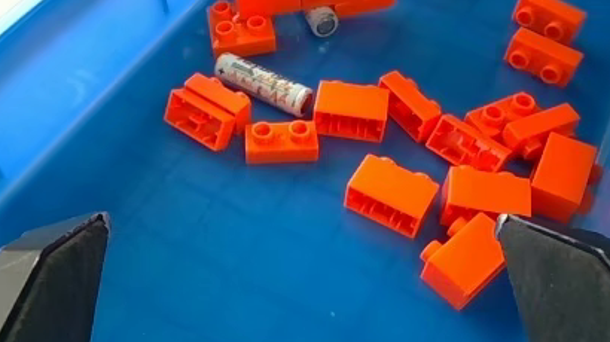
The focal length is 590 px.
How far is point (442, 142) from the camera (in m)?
0.235
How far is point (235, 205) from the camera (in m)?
0.230
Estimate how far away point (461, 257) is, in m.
0.196
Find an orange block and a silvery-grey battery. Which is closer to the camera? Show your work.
Orange block: at (387, 194), depth ≈ 21.3 cm
Silvery-grey battery: at (284, 94), depth ≈ 24.6 cm
Comparison: 21.3 < 24.6
Answer: orange block
